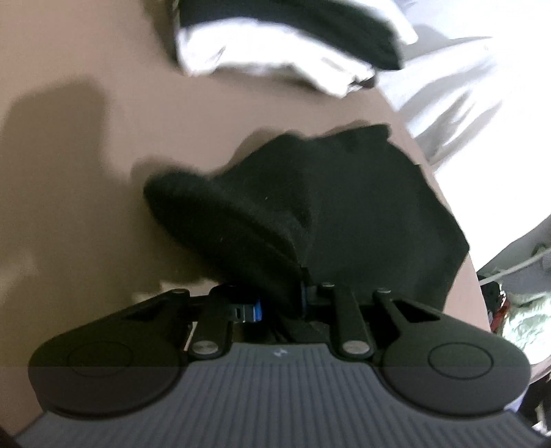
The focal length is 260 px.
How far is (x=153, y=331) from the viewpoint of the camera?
6.5 centimetres

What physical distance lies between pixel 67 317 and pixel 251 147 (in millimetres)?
197

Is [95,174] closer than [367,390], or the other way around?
[367,390]

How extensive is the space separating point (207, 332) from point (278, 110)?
26.1 centimetres

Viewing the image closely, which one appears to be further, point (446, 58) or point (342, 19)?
point (446, 58)

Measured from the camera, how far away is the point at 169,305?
82mm

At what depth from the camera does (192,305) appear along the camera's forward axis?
0.285ft

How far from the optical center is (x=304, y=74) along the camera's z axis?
28.3 cm

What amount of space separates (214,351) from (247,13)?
0.840ft

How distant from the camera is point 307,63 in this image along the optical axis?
0.264 metres

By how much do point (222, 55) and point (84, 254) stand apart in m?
0.212

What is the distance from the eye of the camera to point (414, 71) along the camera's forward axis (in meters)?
0.721

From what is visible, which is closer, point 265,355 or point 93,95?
point 265,355

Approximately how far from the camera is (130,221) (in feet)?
0.459

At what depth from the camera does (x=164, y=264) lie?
0.143 m

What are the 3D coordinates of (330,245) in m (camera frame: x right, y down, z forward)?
(0.043, 0.021, 0.214)

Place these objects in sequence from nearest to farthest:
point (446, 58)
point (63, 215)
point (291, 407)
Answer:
point (291, 407), point (63, 215), point (446, 58)

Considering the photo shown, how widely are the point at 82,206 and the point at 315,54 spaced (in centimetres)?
28.1

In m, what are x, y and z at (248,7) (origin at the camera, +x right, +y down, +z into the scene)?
(-0.028, -0.195, 0.177)

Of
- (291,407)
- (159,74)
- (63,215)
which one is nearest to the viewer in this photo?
(291,407)

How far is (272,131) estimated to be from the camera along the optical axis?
0.253m

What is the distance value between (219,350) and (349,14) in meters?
0.321

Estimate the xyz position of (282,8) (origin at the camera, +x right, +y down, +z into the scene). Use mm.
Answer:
(4, -205, 189)
